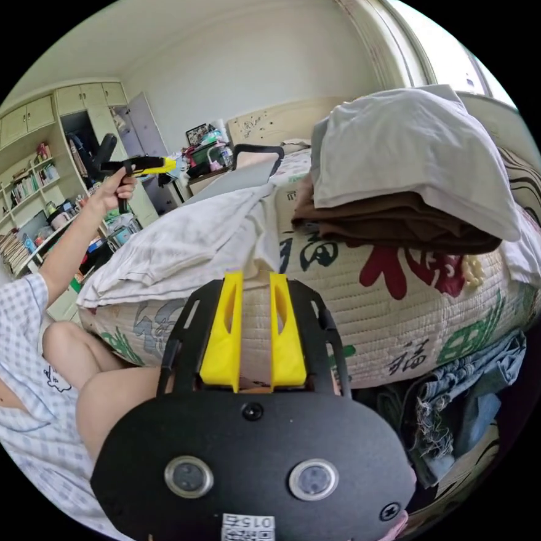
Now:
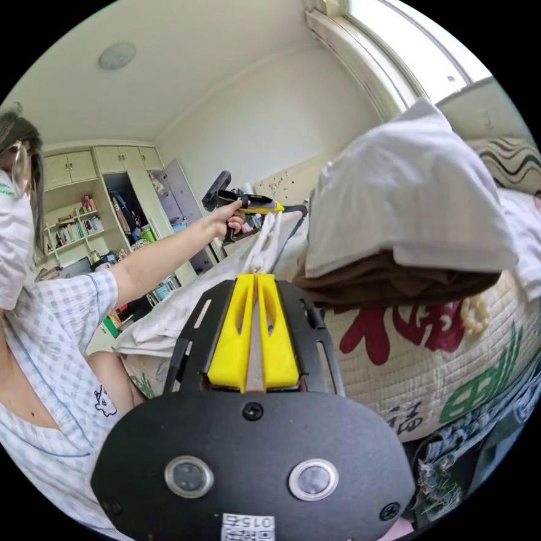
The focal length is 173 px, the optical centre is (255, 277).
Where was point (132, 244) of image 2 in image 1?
[89, 188]
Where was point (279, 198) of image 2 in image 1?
[253, 137]
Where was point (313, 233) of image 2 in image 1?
[328, 164]
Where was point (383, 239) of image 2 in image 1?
[422, 180]
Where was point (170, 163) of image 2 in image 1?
[135, 97]
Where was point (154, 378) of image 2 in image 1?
[131, 330]
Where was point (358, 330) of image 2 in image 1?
[376, 265]
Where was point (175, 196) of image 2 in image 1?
[138, 132]
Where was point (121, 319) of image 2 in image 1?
[83, 273]
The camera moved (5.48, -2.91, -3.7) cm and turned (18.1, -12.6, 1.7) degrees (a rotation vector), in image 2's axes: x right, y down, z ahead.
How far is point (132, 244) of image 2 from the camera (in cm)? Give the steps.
Same point in image 1: (89, 188)
Lens distortion: too large to triangulate
Depth by eye ~ 206.4 cm
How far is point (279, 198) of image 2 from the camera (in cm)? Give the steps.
Same point in image 1: (253, 137)
Lens distortion: too large to triangulate
Depth by eye ~ 215.5 cm
